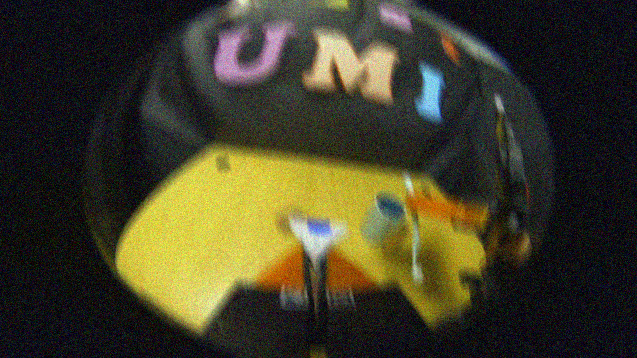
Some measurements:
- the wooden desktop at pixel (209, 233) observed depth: 27.0 centimetres
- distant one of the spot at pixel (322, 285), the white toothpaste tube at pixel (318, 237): The white toothpaste tube at pixel (318, 237)
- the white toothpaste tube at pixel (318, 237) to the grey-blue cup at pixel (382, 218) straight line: 22.0 centimetres
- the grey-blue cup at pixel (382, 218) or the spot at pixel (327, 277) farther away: The grey-blue cup at pixel (382, 218)
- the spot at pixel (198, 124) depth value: 48.9 centimetres
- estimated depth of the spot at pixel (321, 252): 11.6 centimetres
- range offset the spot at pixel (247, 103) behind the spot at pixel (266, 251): 20.4 centimetres
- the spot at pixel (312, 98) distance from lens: 50.1 centimetres
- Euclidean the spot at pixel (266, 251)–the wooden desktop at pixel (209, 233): 13.8 centimetres
